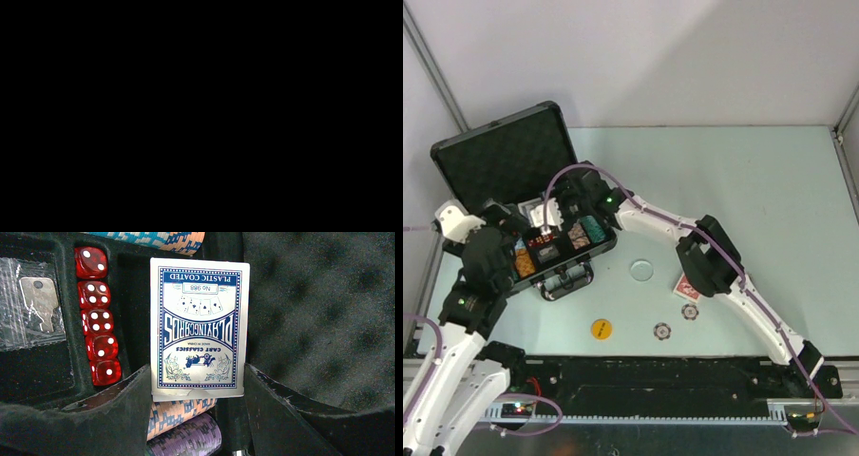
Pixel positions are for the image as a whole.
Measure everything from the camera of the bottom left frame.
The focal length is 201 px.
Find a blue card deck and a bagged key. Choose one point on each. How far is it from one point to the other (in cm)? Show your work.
Blue card deck: pixel (199, 327), depth ≈ 13.3 cm
Bagged key: pixel (32, 311), depth ≈ 12.3 cm
Gap in the image plane ≈ 10.4 cm
Depth gap = 13.3 − 12.3 = 1.0 cm
Distance = √(gap in the image plane² + depth gap²) = √(10.4² + 1.0²) = 10.4 cm
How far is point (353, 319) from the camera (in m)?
0.17
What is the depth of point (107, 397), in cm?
8.3
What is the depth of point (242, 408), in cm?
19.8
